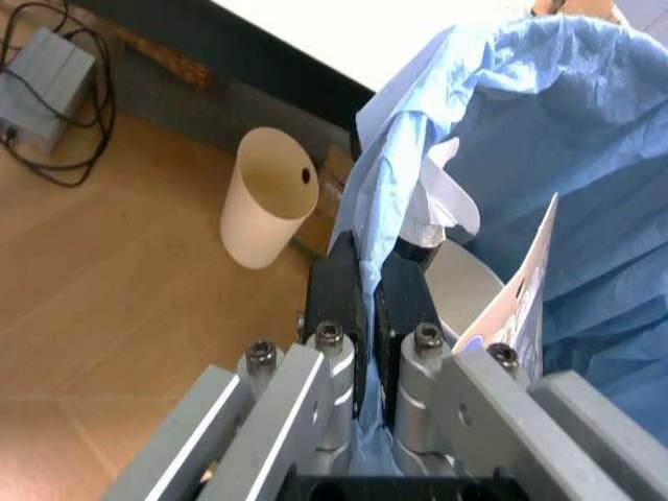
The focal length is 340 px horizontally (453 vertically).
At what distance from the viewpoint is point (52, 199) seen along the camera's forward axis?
78.9 centimetres

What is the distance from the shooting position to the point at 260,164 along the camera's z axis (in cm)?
96.1

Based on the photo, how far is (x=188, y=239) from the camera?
930 mm

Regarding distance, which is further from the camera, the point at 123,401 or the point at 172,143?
the point at 172,143

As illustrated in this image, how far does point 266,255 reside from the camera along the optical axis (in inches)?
37.41

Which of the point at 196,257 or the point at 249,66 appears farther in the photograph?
the point at 196,257

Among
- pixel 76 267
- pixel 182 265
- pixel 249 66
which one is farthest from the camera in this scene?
pixel 182 265

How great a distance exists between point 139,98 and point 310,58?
3.134 ft

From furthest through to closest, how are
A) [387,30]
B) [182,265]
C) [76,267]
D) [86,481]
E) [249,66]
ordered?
[182,265] > [76,267] > [86,481] > [387,30] > [249,66]

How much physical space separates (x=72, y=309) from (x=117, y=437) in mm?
233

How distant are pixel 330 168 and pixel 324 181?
41 millimetres

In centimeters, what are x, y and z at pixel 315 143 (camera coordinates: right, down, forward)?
(-5.4, -28.6, 118.6)

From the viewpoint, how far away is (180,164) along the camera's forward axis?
3.270 feet

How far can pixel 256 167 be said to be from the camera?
96.2 cm

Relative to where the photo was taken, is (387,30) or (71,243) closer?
(387,30)

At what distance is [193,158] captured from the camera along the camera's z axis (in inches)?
40.57

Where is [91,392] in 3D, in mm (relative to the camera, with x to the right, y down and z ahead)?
(-499, 219, 699)

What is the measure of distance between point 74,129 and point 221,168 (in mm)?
379

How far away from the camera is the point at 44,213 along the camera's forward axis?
2.530 feet

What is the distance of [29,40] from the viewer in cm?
87.6

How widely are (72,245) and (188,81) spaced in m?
0.444

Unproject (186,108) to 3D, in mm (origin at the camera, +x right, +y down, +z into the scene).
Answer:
(-425, -318, 989)

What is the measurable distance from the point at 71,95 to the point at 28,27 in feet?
0.701
